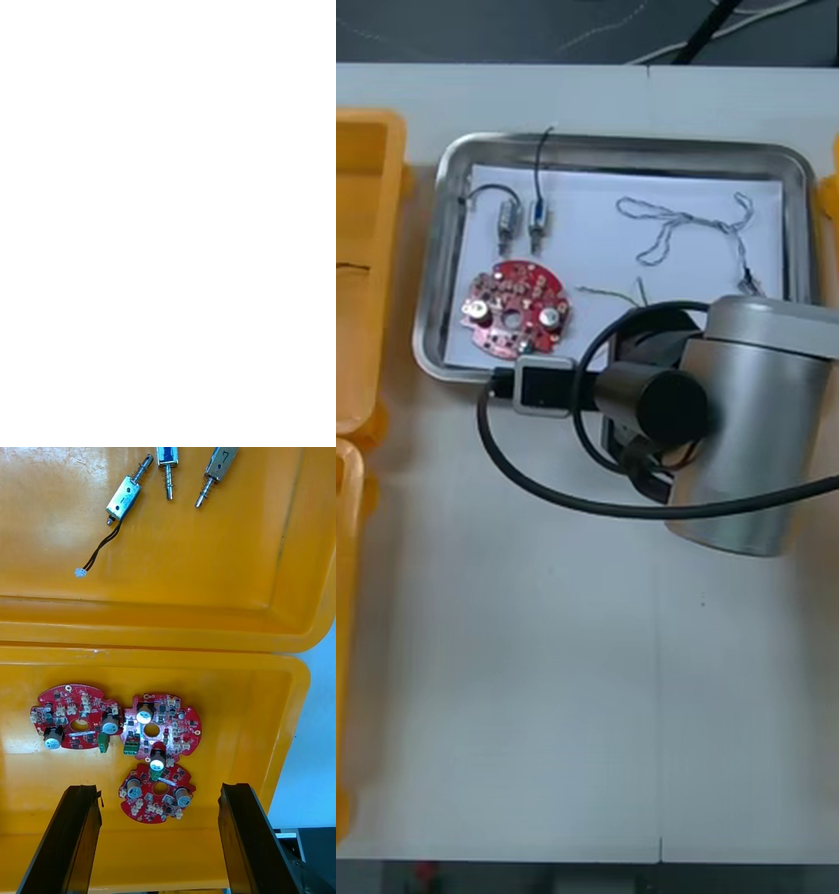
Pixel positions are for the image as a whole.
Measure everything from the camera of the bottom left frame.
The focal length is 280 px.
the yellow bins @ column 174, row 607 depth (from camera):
25.4cm
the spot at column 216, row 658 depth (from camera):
21.1cm
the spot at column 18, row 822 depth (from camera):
35.1cm
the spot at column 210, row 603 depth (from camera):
26.0cm
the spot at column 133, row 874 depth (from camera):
32.2cm
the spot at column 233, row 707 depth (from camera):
30.5cm
